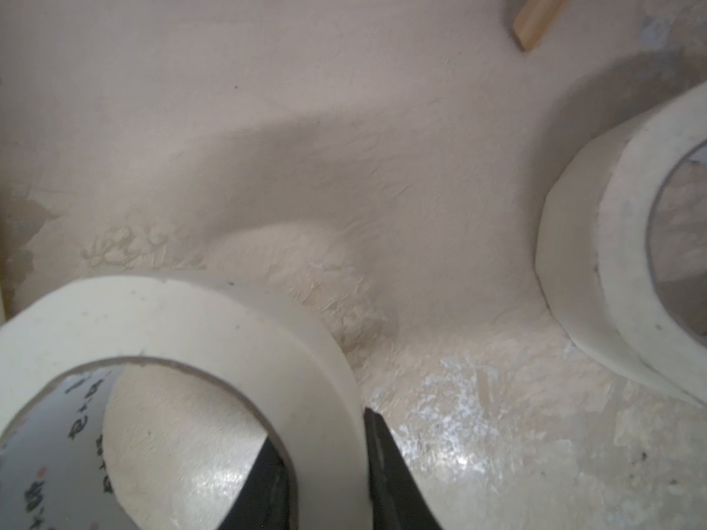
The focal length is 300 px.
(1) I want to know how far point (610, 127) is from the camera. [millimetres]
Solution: about 151 mm
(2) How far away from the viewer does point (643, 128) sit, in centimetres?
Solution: about 11.9 cm
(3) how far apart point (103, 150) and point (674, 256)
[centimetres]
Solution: about 29.7 cm
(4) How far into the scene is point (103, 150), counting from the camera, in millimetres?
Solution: about 159 mm
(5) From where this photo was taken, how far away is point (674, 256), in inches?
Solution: about 5.9 in
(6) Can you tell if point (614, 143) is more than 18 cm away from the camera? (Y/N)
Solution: N
